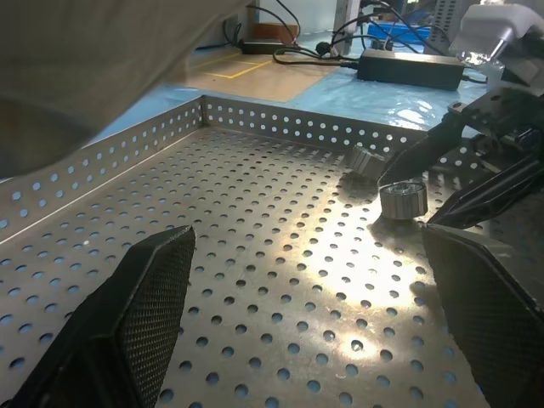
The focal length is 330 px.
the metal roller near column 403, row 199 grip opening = 33 millimeters
